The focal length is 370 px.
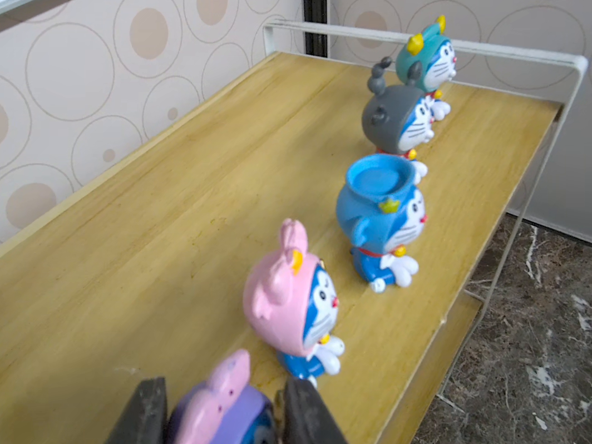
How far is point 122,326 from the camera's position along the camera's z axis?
0.489ft

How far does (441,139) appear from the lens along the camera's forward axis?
216mm

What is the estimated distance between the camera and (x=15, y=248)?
0.18 m

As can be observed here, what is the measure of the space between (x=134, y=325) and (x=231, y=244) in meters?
0.05

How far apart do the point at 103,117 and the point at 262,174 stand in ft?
1.09

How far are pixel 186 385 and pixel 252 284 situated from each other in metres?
0.05

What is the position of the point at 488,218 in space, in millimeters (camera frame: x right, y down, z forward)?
(78, -3, 178)

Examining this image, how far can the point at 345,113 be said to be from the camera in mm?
240

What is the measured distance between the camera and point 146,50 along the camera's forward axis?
1.441 feet

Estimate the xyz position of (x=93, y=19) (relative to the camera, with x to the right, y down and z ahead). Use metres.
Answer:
(-0.229, -0.214, 0.369)

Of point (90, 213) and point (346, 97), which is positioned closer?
point (90, 213)

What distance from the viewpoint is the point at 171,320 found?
0.492 ft

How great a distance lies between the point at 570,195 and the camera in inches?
24.97

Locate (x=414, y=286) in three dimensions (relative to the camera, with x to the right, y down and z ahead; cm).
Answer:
(4.3, 2.2, 15.8)

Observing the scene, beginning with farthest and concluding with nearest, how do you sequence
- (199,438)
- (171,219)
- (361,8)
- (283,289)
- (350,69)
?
(361,8) → (350,69) → (171,219) → (283,289) → (199,438)

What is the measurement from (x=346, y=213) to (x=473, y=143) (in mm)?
111

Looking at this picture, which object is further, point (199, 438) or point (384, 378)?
point (384, 378)

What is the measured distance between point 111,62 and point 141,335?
382 mm

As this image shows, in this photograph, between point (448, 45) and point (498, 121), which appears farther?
point (498, 121)

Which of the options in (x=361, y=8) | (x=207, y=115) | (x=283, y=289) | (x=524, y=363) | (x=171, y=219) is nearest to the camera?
(x=283, y=289)

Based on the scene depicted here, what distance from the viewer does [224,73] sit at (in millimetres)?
566

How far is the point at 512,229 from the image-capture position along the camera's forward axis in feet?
2.01
